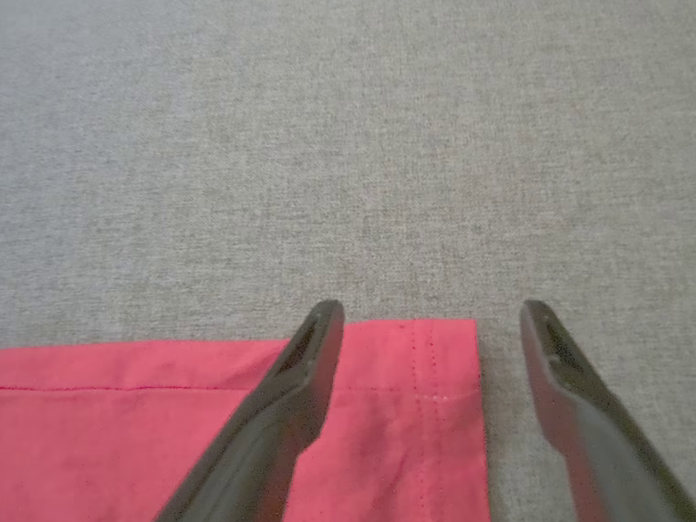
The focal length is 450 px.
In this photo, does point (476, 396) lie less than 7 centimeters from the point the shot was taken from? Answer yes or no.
no
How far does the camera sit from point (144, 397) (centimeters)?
14.7 centimeters
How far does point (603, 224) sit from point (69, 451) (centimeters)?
17.7 centimeters
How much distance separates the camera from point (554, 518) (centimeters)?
11.1 centimeters
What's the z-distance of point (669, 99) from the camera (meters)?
0.142 meters
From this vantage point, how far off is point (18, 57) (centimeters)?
22.9 centimeters
